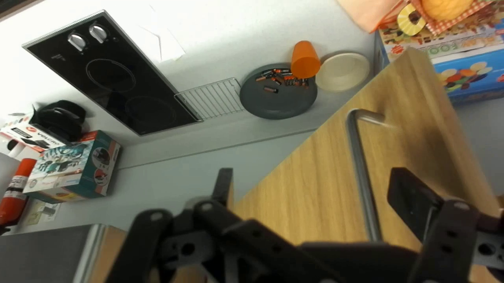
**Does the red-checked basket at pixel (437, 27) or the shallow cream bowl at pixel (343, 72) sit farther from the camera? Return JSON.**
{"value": "shallow cream bowl"}

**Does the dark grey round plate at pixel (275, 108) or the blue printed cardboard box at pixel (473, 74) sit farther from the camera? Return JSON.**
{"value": "dark grey round plate"}

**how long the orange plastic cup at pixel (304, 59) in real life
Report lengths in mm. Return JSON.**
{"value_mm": 102}

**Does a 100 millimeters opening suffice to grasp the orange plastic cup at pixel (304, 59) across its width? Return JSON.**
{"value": true}

